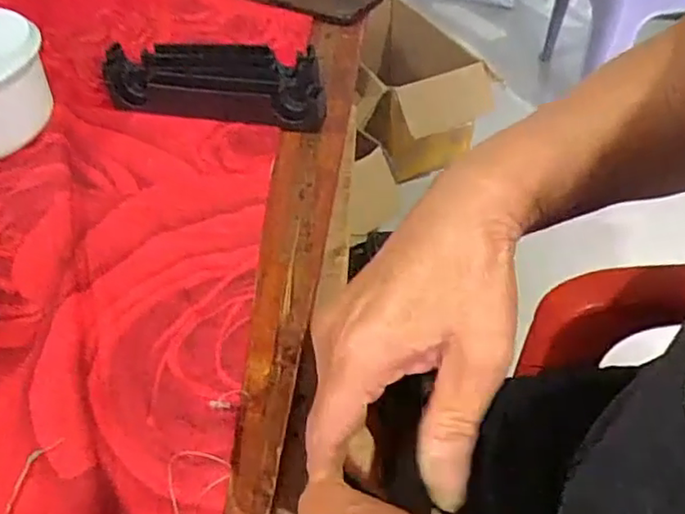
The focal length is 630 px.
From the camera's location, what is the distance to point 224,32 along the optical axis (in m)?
0.67

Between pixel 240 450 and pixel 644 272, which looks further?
pixel 644 272

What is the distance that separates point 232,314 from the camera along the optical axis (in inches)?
15.49

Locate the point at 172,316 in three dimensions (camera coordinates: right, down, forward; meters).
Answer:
(-0.107, 0.037, 0.395)

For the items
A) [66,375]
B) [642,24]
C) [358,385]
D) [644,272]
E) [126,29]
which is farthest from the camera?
[642,24]

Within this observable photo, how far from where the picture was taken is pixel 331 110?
55.3cm

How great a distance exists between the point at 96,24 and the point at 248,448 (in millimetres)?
533

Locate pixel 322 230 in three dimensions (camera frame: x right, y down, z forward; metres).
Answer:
(-0.015, -0.019, 0.459)

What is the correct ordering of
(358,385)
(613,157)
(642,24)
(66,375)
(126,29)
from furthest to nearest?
1. (642,24)
2. (126,29)
3. (66,375)
4. (613,157)
5. (358,385)

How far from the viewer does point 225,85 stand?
0.53 metres

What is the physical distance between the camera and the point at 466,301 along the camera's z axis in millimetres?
246

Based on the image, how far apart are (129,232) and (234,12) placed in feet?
1.09

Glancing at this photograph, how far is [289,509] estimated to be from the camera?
1.078ft

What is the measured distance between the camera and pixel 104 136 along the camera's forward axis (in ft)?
1.76

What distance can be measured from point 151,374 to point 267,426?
0.08 metres

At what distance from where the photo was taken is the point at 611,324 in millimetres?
417

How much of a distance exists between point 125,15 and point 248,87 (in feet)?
0.83

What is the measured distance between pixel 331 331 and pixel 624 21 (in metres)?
1.17

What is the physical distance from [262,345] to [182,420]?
63mm

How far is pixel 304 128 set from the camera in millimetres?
525

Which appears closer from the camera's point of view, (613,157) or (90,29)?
(613,157)

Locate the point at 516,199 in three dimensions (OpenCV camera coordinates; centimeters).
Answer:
(7.2, -2.4, 26.1)

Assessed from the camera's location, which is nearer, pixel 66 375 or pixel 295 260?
pixel 66 375
